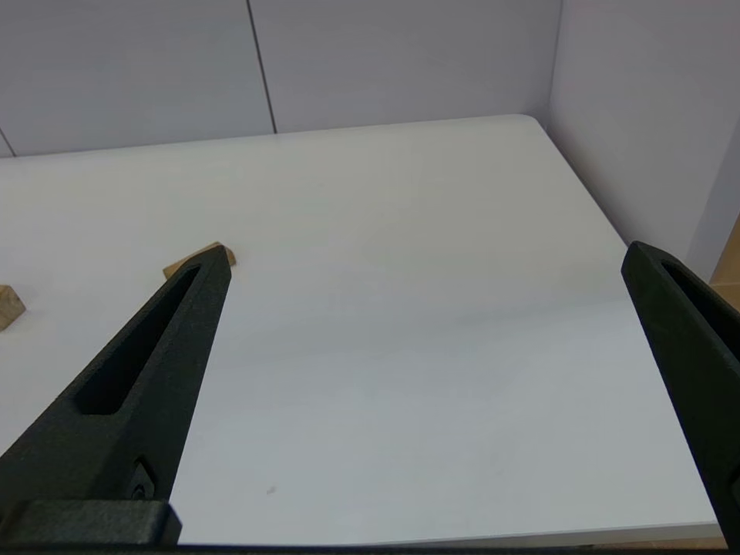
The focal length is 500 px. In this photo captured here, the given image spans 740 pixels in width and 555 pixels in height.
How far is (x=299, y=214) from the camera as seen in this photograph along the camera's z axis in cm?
52.6

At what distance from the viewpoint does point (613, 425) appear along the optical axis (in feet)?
0.971

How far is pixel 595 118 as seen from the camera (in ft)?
1.720

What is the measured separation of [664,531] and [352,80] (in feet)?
1.953

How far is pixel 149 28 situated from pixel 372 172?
0.333 m

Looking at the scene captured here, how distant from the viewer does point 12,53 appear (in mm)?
636

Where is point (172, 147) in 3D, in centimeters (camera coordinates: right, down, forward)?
(-27.5, -18.1, 69.7)

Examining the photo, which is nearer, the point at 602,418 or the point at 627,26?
the point at 602,418

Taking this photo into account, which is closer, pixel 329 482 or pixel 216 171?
pixel 329 482

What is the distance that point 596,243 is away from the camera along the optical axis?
1.449 ft

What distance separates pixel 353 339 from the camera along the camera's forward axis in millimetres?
374

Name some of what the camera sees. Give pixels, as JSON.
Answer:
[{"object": "rectangular block", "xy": [182, 264]}]

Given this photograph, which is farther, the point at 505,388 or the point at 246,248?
the point at 246,248

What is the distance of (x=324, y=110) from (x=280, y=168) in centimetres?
12.7

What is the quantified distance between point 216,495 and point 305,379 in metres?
0.093

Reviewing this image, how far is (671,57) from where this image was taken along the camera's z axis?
1.202 feet

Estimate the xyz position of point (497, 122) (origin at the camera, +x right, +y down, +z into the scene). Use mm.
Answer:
(173, -209, 671)

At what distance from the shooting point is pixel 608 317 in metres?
0.368
